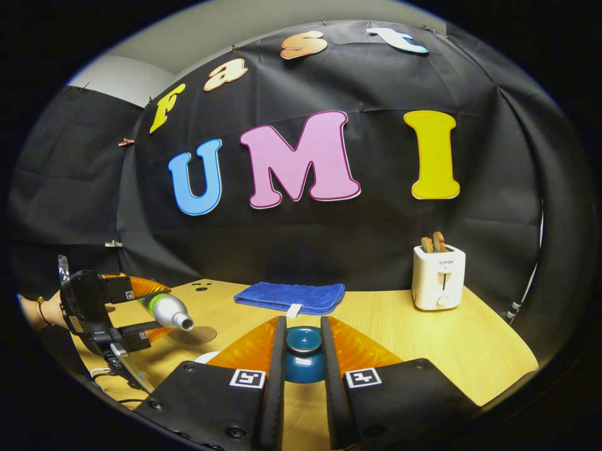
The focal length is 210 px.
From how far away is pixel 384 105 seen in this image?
49.1 centimetres

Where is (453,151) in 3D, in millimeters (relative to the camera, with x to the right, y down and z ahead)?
(450, -256, 431)

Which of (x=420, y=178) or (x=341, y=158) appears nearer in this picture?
(x=420, y=178)

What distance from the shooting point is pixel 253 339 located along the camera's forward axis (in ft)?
0.33

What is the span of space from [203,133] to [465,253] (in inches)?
46.40

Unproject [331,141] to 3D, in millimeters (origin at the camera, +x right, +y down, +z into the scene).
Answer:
(96, -303, 587)

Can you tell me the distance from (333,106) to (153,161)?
3.430ft

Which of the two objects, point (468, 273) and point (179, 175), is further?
point (179, 175)

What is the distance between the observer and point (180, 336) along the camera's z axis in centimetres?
37.4

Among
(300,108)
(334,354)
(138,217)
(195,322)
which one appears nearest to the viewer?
(334,354)

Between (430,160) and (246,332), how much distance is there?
2.427 ft

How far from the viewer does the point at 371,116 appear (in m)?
0.52

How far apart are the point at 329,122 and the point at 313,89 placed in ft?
0.61

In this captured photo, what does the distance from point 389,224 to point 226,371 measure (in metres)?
0.61

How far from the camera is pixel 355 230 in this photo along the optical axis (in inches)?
24.61

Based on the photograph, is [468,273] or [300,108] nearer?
[468,273]

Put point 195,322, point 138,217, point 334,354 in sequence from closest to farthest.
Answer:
point 334,354
point 195,322
point 138,217

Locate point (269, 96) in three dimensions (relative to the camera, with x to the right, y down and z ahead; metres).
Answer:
(-0.125, -0.589, 0.641)

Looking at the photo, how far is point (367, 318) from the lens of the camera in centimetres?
45.9

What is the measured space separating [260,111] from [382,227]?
26.19 inches

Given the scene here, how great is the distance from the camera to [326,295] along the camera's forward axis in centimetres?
61.6

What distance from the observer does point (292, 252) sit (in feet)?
2.35

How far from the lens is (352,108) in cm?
54.2
